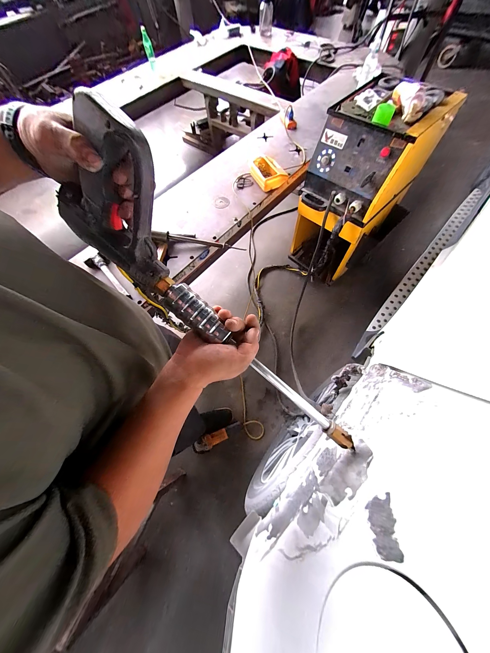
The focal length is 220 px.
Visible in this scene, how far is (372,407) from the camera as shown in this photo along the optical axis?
400 mm

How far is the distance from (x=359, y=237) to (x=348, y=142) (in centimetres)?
40.5

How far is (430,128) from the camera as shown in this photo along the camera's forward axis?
31.70 inches

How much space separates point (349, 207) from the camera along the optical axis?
3.331 ft

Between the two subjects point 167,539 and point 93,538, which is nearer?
point 93,538

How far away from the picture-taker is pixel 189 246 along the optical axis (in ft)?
3.460

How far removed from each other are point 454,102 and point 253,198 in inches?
34.19

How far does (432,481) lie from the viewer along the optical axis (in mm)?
270

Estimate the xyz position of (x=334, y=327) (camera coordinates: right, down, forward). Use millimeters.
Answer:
(606, 7, 1462)

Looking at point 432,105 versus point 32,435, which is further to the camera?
point 432,105

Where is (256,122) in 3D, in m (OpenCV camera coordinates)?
(0.092, -1.684, 1.772)

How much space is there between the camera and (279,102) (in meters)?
1.651

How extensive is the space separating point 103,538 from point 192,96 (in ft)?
9.752

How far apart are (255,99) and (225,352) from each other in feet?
7.470

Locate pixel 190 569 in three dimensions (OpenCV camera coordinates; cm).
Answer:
(-24.5, 109.2, 96.6)

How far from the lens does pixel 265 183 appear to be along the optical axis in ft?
3.826

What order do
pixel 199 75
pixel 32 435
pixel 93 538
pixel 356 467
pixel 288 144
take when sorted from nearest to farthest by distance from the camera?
pixel 32 435
pixel 93 538
pixel 356 467
pixel 288 144
pixel 199 75

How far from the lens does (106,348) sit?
0.246 meters

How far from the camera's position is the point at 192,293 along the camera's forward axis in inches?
12.17

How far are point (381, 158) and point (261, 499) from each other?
1.331 metres

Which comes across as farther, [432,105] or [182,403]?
[432,105]

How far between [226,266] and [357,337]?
3.424 ft

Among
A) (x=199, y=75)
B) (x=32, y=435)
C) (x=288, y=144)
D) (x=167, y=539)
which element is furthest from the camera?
(x=199, y=75)
